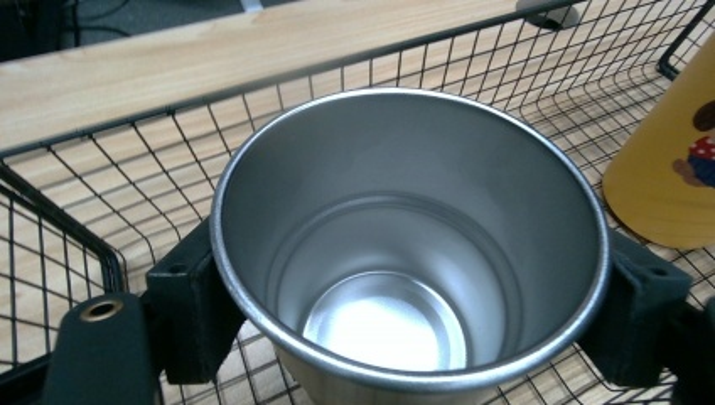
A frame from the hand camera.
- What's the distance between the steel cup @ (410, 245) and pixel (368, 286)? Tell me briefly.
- Best guess: 2.2 cm.
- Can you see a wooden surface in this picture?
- Yes, a light wooden one.
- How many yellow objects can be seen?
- There is one yellow object, at the right side of the photo.
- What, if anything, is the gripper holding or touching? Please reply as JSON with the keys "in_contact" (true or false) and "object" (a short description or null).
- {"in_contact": true, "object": "silver metal cup"}
